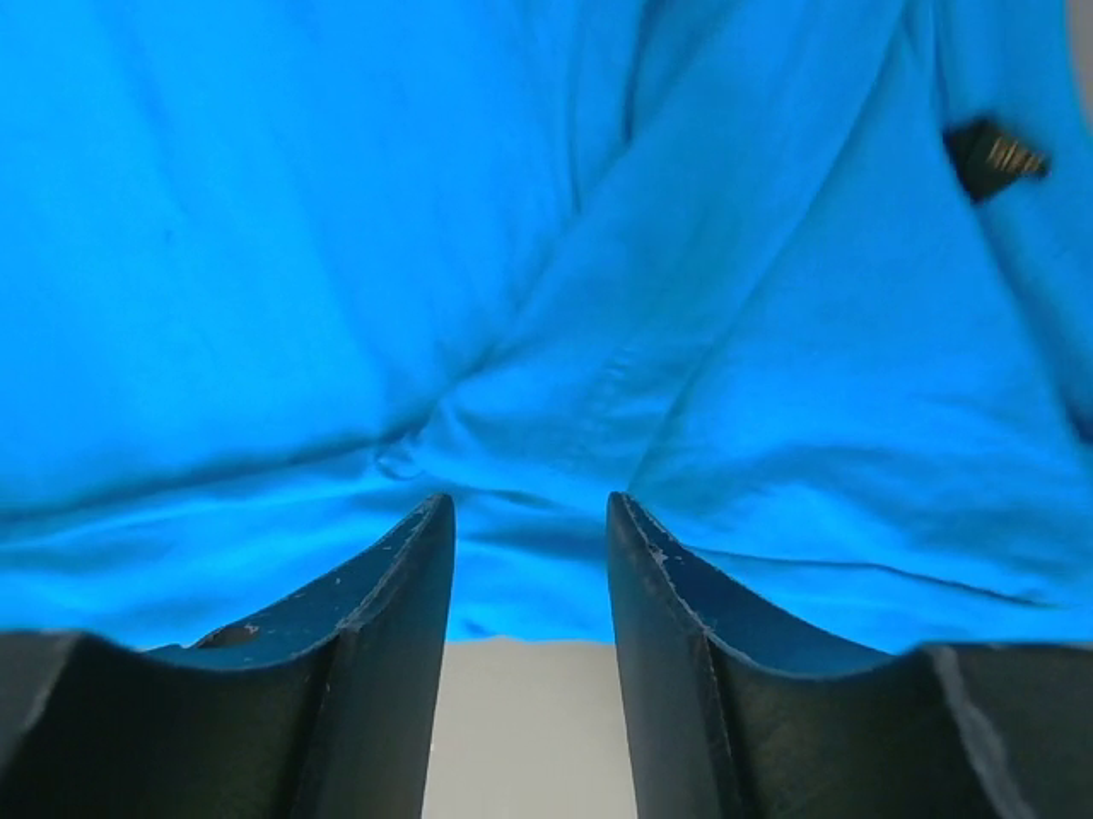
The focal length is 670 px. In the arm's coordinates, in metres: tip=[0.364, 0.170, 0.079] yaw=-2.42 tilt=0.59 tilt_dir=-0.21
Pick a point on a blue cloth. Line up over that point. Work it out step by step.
Blue cloth: at (347, 260)
Going straight down, the gripper lands at: (607, 410)
Offset right in the picture ~ -0.086 m
Offset up in the picture ~ 0.038 m
Picture right, in the arm's axes = (cos(yaw), sin(yaw)) = (cos(-2.42), sin(-2.42)) = (-0.751, -0.661)
Picture up, in the arm's axes = (-sin(yaw), cos(yaw)) = (0.661, -0.751)
Move = offset right * picture right + offset up * picture up = -0.086 * (-0.751, -0.661) + 0.038 * (0.661, -0.751) = (0.090, 0.028) m
Goal = tip + move = (0.364, 0.170) + (0.090, 0.028) = (0.454, 0.198) m
Length of the move = sqrt(0.090**2 + 0.028**2) = 0.094 m
Lined up before the move (within 0.02 m)? 0.094 >= 0.02, so no
